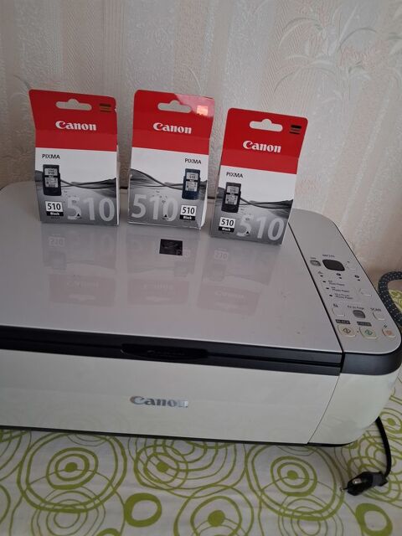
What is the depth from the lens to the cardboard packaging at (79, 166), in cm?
46.4
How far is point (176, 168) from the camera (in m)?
0.465
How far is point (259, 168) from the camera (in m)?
0.461
